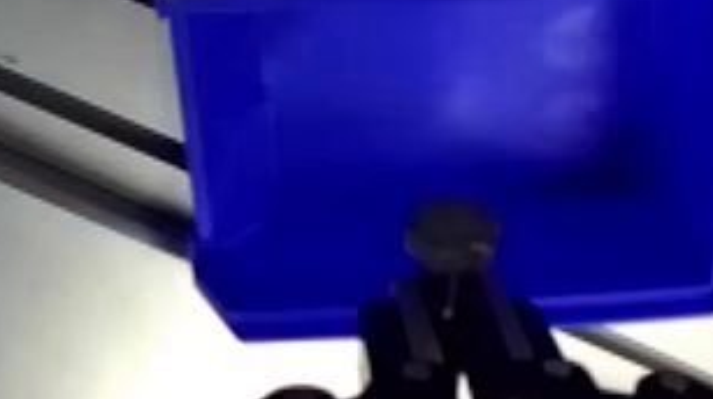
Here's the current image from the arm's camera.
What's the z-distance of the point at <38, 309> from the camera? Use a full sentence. Looking through the camera, the point at <38, 309> is about 31.9 cm away.
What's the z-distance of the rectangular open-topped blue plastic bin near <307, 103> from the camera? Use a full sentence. Looking through the camera, the rectangular open-topped blue plastic bin near <307, 103> is about 30.1 cm away.
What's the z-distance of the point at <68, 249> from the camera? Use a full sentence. Looking through the camera, the point at <68, 249> is about 30.9 cm away.
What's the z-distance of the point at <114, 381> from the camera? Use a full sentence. Looking through the camera, the point at <114, 381> is about 33.4 cm away.
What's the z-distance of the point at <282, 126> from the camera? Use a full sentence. Looking through the camera, the point at <282, 126> is about 30.4 cm away.
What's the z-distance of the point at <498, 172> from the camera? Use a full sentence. Looking through the camera, the point at <498, 172> is about 31.3 cm away.
